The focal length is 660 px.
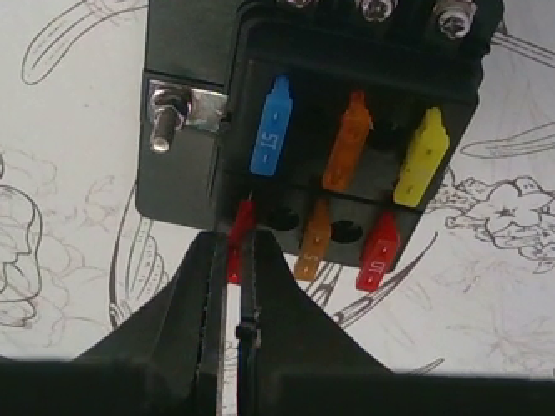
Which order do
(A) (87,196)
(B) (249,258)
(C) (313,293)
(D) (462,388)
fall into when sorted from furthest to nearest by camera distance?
1. (C) (313,293)
2. (A) (87,196)
3. (B) (249,258)
4. (D) (462,388)

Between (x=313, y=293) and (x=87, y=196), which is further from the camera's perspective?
(x=313, y=293)

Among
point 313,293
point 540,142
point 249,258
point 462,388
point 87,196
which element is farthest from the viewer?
point 313,293

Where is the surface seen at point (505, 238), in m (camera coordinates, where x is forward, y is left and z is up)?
(0.182, -0.062, -0.008)

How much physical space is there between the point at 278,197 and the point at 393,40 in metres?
0.043

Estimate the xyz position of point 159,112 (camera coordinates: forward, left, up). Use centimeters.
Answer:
(14.8, 2.7, 2.2)

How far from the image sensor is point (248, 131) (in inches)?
5.44

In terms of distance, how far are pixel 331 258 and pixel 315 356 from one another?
83 millimetres

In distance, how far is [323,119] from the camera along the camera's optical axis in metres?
0.134

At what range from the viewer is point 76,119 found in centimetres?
16.6

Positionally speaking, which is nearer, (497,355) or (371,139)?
(371,139)

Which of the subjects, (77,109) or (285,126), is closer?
(285,126)

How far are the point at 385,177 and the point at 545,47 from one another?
1.71 inches

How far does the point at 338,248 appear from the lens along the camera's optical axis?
6.24 inches

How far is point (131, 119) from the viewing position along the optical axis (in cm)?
16.4

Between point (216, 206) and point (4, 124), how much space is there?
6.3cm

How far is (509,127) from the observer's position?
15.6cm

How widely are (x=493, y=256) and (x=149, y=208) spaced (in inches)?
3.80

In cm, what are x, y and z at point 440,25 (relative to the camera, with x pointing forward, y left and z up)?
(12.7, -3.1, 3.5)

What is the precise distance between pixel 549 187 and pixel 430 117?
56mm

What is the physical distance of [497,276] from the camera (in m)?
0.194

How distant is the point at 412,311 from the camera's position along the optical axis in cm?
21.0

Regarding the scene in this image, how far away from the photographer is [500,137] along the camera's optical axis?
0.518 ft
